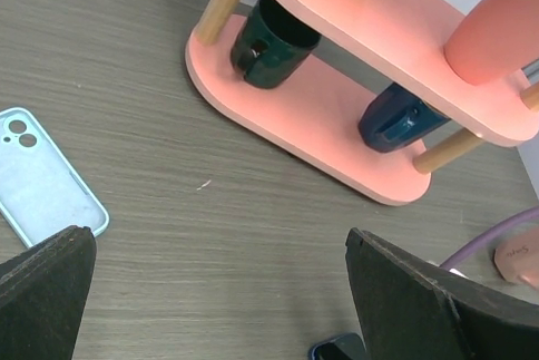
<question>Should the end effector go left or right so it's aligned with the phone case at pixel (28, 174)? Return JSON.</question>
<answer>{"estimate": "left"}</answer>
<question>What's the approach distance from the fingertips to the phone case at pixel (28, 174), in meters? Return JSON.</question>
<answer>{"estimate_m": 0.189}</answer>
